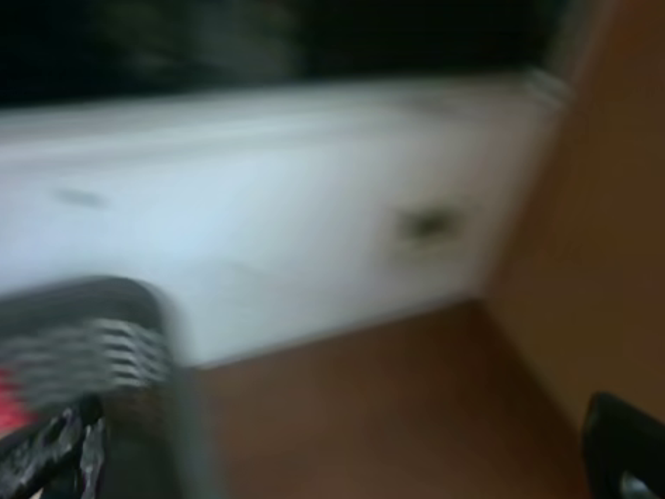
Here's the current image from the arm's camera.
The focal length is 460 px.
Find the distance between the spot at column 34, row 190 and the camera. Tell me briefly.
Somewhere near 407 millimetres.
Find the distance between the spot at column 208, row 413 and the camera. Tell me briefly.
Somewhere near 632 millimetres.
Find the distance between the spot at column 474, row 40 and the camera. Tell me briefly.
Somewhere near 530 millimetres.
Find the distance between the spot at column 648, row 184 and the camera. Tell me briefly.
Somewhere near 502 millimetres.
